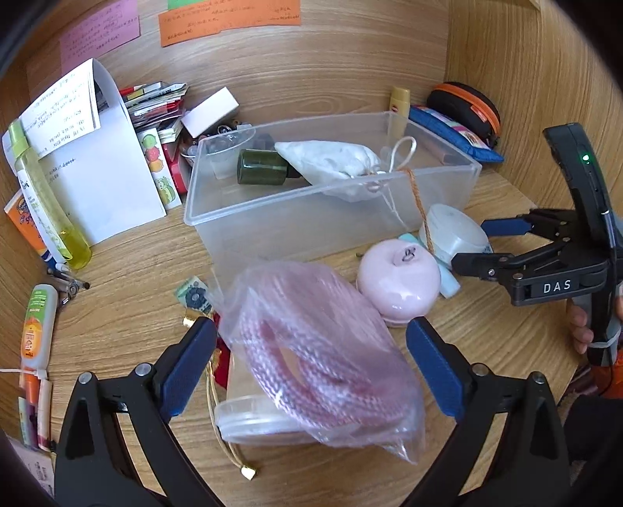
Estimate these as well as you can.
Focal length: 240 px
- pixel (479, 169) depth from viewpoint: 180 mm.
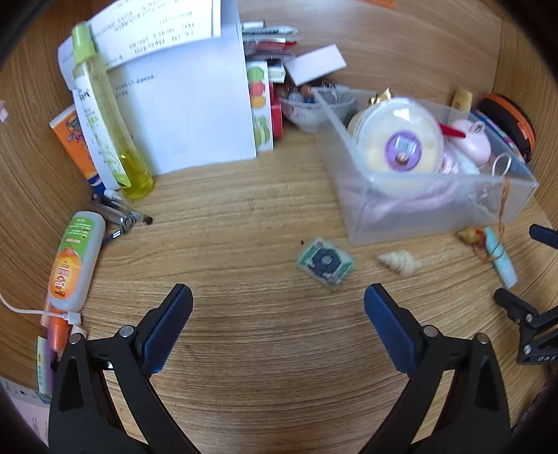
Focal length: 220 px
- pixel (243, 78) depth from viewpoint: 167 mm.
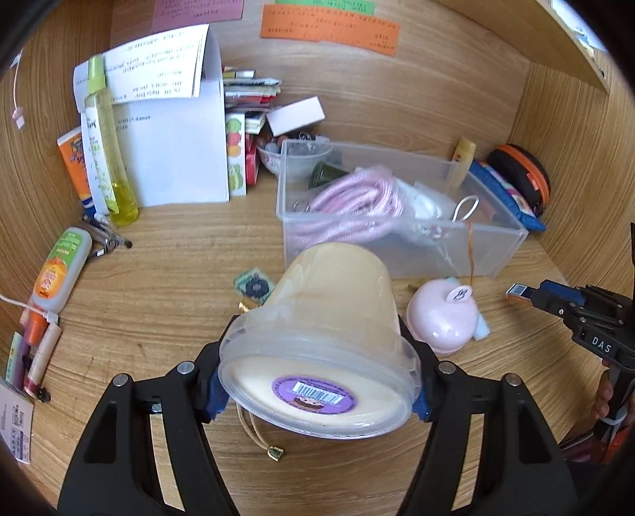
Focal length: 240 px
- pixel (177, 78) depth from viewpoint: 143 mm.
